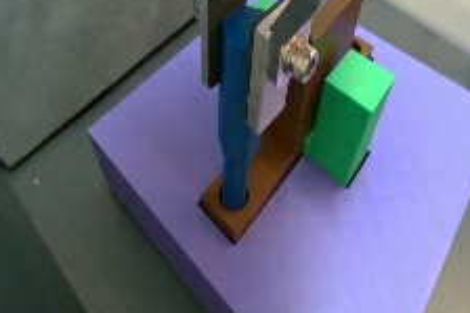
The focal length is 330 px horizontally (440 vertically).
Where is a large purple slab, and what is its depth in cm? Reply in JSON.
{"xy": [326, 295], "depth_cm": 18.7}
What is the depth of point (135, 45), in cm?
36.2
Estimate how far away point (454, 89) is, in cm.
26.4
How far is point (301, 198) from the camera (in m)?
0.219
